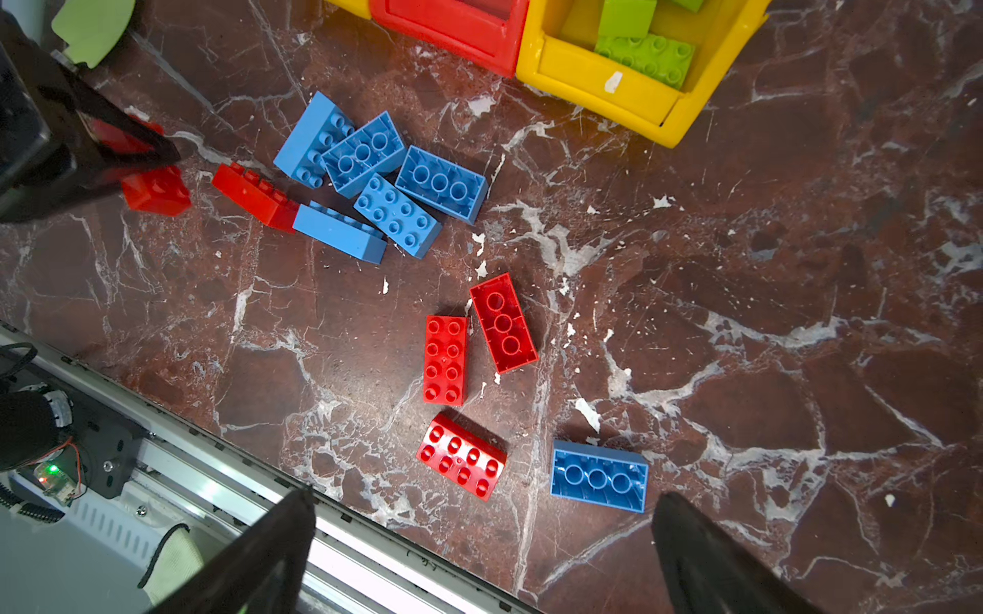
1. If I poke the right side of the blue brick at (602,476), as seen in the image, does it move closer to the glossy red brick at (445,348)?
yes
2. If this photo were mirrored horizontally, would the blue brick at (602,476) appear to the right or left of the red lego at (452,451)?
left
